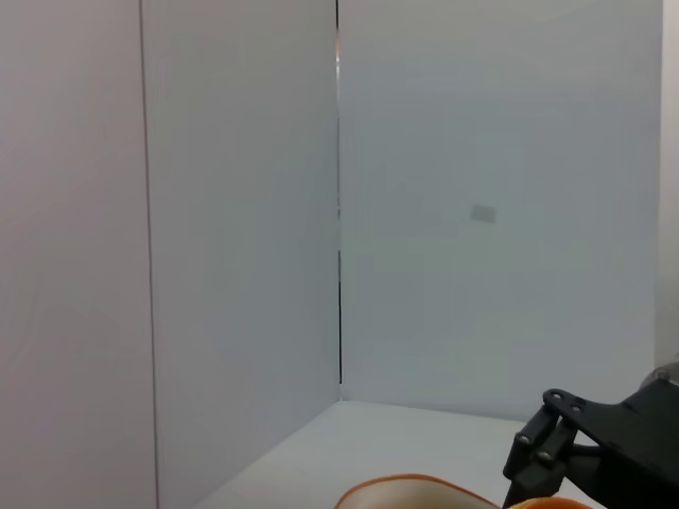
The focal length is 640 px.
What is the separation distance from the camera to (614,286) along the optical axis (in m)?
0.813

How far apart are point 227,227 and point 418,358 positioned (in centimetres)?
38.2

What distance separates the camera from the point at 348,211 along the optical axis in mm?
950

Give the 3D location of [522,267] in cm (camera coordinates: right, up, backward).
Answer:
(25.1, -1.4, -85.6)

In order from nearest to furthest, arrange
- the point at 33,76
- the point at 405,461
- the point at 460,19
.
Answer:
the point at 33,76, the point at 405,461, the point at 460,19

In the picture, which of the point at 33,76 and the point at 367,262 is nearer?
the point at 33,76

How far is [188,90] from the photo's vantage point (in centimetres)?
61.8

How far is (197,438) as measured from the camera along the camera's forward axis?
64.3 centimetres

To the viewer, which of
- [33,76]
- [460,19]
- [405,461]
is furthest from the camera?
[460,19]

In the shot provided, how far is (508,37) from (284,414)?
55.9 centimetres

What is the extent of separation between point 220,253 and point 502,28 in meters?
0.474

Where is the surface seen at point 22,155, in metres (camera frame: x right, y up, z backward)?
(-0.213, 0.070, -0.450)

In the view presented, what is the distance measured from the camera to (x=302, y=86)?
0.839 meters

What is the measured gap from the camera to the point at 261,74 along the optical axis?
74.5 cm

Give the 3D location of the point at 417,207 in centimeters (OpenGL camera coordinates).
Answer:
(11.9, 7.0, -90.7)

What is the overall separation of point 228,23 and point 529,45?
0.388 metres

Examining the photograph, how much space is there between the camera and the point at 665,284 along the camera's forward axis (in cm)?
84.3

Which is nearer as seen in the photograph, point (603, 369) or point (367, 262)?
point (603, 369)

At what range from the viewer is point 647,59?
0.775 m

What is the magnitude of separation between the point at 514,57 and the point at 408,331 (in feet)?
1.295

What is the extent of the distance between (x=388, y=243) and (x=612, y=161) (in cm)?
30.8

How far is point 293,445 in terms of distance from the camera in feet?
2.602

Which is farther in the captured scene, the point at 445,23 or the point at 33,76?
the point at 445,23
